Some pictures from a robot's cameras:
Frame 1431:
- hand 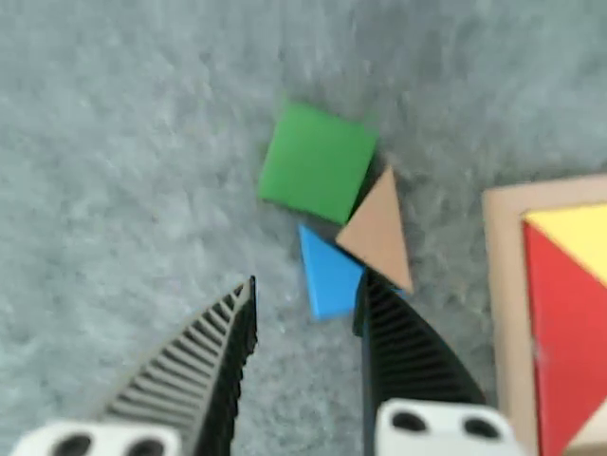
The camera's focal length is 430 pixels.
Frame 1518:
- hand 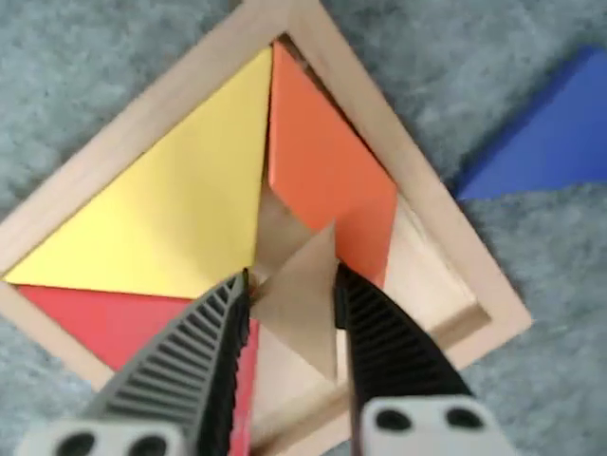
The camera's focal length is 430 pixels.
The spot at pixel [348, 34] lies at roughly 3.8 inches from the camera.
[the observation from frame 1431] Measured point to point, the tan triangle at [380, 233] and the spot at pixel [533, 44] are 3.6 inches apart.
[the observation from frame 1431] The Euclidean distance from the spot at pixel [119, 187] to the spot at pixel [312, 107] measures 3.0 inches.
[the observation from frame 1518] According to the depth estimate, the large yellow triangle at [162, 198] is 4.2 inches from the camera.
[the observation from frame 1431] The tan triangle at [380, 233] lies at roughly 6.0 inches from the camera.
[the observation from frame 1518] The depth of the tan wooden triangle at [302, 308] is 4.5 inches.
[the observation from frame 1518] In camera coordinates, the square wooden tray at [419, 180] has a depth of 4.2 inches.
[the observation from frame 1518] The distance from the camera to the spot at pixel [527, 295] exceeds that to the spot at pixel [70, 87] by 0.9 inches.
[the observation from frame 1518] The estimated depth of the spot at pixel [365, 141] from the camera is 4.2 inches.
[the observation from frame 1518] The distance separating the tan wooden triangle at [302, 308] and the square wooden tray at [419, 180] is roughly 1.8 inches.
